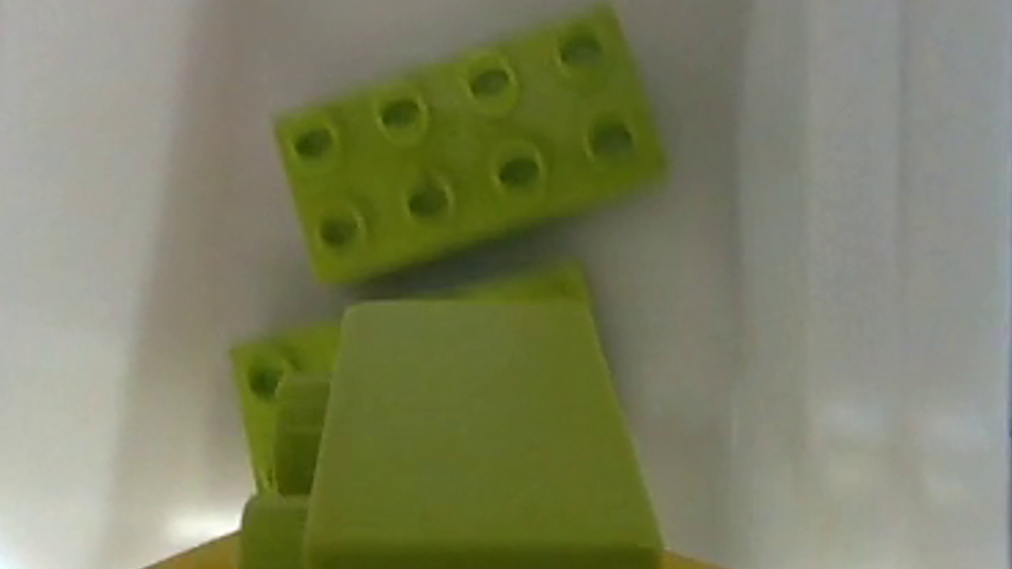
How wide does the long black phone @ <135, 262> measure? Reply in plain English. This photo doesn't show any long black phone.
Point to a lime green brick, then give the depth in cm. <474, 531>, 5.9cm
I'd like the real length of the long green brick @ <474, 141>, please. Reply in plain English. 6.4cm end to end.
